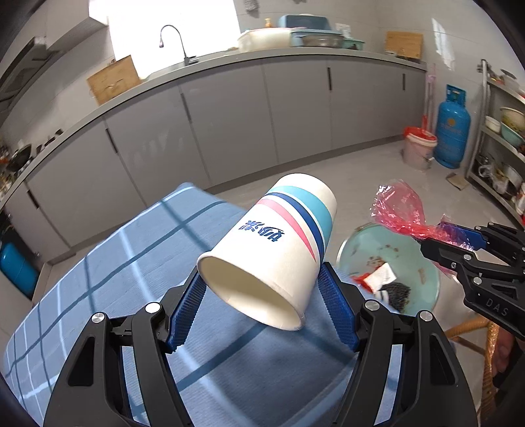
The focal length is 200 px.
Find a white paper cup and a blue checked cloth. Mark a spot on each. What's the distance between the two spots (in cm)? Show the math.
White paper cup: pixel (263, 267), depth ≈ 7.7 cm
Blue checked cloth: pixel (239, 371), depth ≈ 15.1 cm
Difference across the image ≈ 12.9 cm
Depth difference = 15.1 − 7.7 = 7.4 cm
Distance = √(difference across the image² + depth difference²) = √(12.9² + 7.4²) = 14.9 cm
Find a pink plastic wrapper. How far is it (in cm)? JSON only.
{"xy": [398, 206], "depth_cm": 13.9}
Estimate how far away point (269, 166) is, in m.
1.22
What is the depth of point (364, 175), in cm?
114.7
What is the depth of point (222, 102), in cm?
89.5
